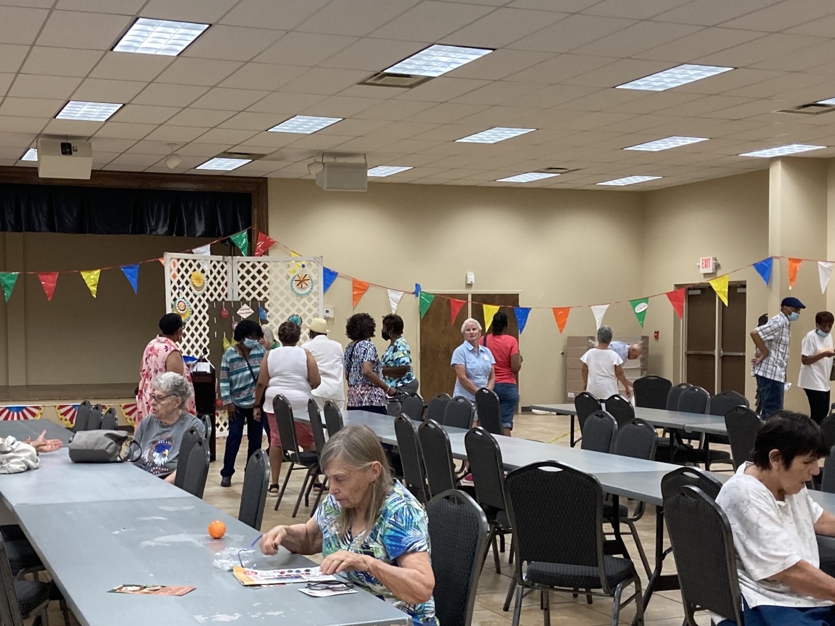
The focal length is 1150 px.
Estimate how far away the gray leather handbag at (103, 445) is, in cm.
541.0
